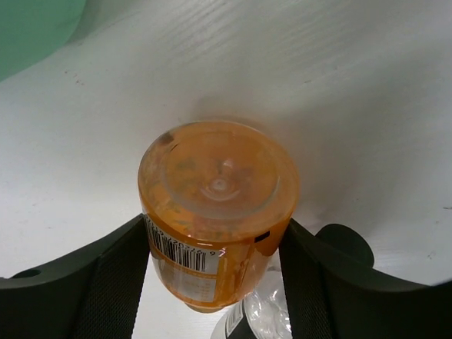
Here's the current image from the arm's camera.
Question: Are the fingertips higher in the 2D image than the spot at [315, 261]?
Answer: Yes

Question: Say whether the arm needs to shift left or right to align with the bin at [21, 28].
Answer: Left

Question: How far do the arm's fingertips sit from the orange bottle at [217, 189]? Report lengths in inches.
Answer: 1.3 in

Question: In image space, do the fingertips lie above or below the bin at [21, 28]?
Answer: Below

